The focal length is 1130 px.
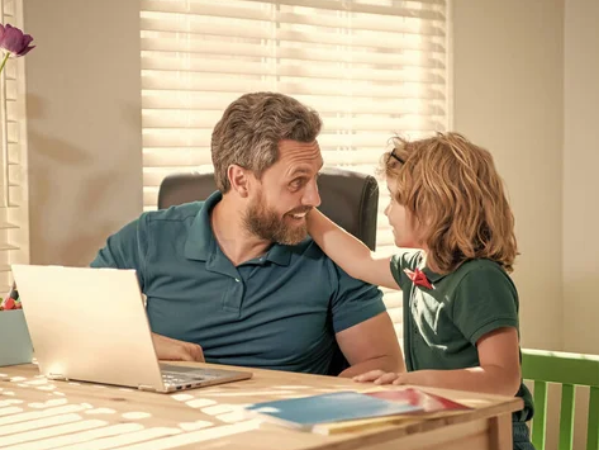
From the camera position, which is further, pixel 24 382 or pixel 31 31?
pixel 31 31

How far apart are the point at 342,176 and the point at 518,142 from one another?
173 cm

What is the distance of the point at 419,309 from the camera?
232 centimetres

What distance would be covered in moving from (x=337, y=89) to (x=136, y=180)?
0.91m

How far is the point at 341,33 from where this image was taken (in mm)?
3675

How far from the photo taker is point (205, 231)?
2.49 m

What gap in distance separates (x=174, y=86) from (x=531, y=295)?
1704mm

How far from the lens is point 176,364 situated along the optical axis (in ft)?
7.07

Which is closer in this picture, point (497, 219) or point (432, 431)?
point (432, 431)

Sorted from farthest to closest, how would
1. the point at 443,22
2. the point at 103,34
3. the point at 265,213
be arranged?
1. the point at 443,22
2. the point at 103,34
3. the point at 265,213

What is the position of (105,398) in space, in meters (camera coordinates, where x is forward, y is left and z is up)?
(1.82, 0.31, -0.28)

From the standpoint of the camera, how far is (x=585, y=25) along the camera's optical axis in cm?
419

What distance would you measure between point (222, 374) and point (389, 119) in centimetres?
200

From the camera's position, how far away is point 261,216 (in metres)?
2.44

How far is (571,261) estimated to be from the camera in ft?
14.0

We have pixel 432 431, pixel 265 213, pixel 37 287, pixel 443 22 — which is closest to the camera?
pixel 432 431

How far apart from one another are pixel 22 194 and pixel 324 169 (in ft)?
2.50

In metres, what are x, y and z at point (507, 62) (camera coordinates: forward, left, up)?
(4.09, -0.75, 0.59)

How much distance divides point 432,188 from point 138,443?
0.98m

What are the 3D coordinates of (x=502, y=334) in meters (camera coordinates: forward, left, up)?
(2.10, -0.38, -0.20)

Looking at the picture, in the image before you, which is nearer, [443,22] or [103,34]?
[103,34]

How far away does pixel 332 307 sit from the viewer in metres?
2.46

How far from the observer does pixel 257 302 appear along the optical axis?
2.43m
